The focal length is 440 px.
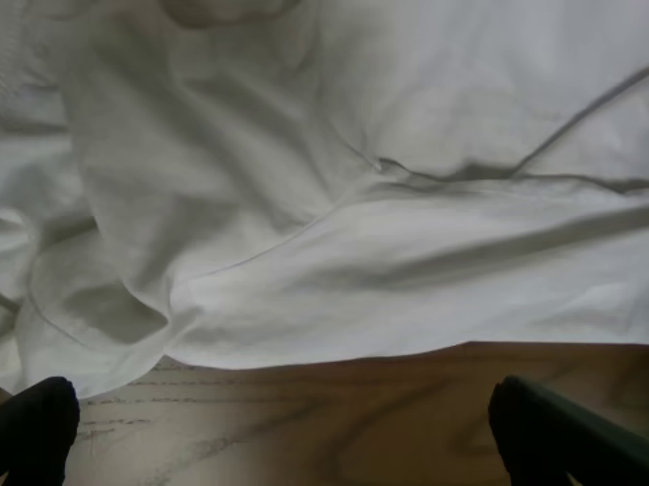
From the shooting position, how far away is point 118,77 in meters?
0.178

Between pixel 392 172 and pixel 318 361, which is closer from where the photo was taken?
pixel 318 361

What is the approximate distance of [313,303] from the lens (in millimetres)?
229

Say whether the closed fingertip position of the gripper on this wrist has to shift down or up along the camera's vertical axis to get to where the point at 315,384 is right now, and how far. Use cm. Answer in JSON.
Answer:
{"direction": "down", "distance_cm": 4.6}

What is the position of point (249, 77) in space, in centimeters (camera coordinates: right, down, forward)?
(-3.7, -8.0, 21.0)

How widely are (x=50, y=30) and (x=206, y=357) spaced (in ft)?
0.520

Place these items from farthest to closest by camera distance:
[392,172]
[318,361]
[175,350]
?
1. [392,172]
2. [318,361]
3. [175,350]

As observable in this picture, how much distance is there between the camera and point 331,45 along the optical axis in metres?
0.224

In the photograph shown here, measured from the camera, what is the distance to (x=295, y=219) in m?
0.228

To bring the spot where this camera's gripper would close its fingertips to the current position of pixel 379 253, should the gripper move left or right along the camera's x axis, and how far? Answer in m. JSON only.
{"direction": "right", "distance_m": 0.039}

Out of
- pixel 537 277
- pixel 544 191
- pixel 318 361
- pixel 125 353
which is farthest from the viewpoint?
pixel 544 191

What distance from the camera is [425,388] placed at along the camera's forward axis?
0.279 metres

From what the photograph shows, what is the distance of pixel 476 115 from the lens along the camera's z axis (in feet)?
0.868

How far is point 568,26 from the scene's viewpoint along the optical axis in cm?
28.0

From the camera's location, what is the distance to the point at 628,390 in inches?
14.11

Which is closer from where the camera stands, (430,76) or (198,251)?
(198,251)

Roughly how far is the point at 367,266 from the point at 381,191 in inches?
1.69

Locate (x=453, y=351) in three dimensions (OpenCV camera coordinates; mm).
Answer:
(80, 69, 284)

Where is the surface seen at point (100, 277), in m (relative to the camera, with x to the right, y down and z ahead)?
(-0.091, 0.014, 0.170)

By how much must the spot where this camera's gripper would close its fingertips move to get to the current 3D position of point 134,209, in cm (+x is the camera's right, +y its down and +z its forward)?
(-7.0, -4.8, 8.2)

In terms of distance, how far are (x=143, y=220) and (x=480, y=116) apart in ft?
0.654

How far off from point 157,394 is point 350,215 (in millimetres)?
137

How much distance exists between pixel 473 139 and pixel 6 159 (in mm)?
241

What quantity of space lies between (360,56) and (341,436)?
214 mm

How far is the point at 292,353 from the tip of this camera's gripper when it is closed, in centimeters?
12.7

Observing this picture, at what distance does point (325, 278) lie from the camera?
23.8cm
